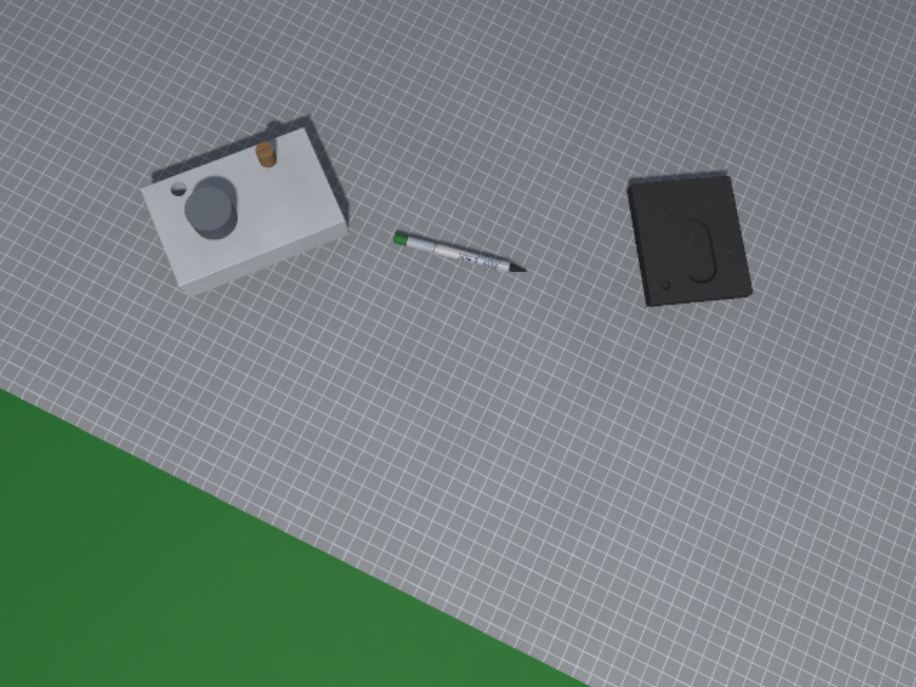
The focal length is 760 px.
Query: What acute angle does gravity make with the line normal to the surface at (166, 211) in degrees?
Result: 0
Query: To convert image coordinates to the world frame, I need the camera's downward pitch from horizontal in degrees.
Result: 78
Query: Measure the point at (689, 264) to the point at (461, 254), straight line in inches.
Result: 7
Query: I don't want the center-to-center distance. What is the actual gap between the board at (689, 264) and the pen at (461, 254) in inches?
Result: 3
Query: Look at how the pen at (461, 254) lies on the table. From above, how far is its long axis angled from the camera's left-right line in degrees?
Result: 14
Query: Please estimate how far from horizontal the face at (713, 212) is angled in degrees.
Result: 0
